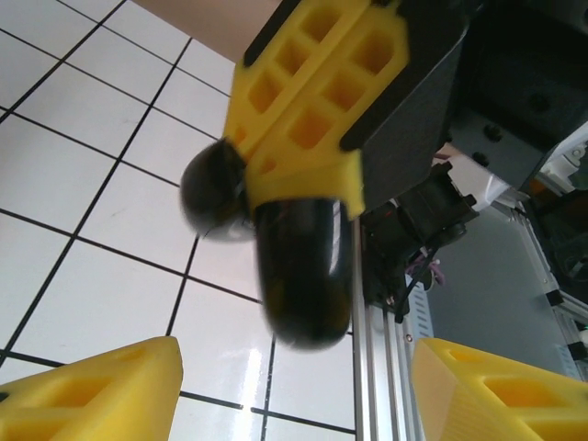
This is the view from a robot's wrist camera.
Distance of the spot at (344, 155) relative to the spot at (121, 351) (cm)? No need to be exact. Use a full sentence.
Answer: The spot at (121, 351) and the spot at (344, 155) sit about 7 cm from each other.
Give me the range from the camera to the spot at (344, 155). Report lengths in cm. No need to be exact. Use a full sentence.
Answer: Looking through the camera, the spot at (344, 155) is about 9 cm away.
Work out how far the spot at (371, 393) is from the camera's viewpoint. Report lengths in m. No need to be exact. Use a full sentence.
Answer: Looking through the camera, the spot at (371, 393) is about 0.38 m away.
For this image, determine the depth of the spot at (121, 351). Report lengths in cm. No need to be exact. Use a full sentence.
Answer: In camera coordinates, the spot at (121, 351) has a depth of 8 cm.
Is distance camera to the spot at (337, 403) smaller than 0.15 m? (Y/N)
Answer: N
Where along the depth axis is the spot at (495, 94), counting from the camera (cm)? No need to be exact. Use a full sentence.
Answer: Relative to the camera, the spot at (495, 94) sits at a depth of 11 cm.
